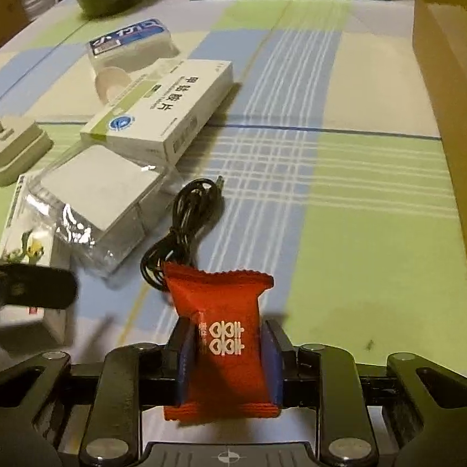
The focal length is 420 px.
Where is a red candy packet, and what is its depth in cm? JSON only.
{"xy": [227, 385], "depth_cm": 13.1}
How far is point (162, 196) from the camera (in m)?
0.24
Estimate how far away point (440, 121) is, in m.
0.27
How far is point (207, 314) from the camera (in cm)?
14.2
